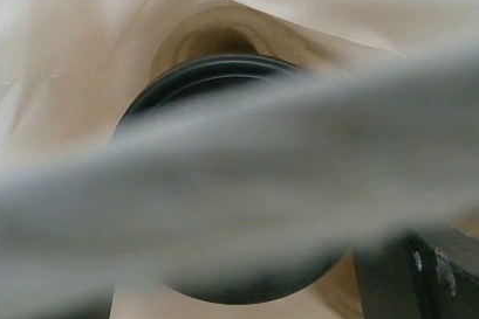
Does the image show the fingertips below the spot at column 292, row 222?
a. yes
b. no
b
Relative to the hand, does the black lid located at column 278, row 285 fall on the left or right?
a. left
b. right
b
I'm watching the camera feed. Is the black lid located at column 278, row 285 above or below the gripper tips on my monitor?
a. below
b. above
a
